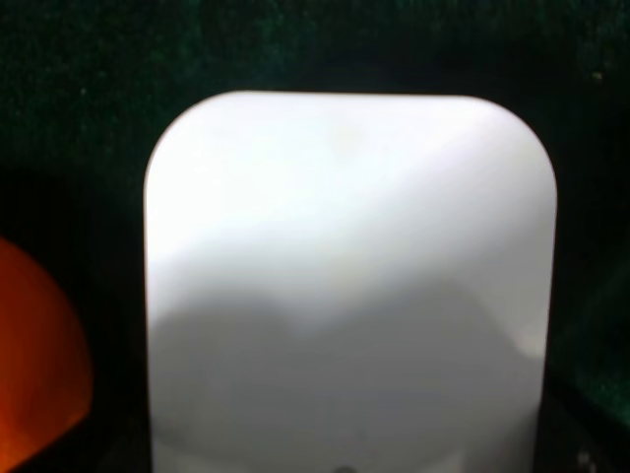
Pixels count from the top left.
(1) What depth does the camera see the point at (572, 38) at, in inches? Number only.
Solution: 5
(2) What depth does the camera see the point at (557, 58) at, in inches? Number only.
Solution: 5
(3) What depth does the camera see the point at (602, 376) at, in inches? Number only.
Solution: 6
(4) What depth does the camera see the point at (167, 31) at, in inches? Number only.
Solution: 5
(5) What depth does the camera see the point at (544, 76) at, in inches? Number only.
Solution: 5
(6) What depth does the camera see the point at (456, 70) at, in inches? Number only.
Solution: 5
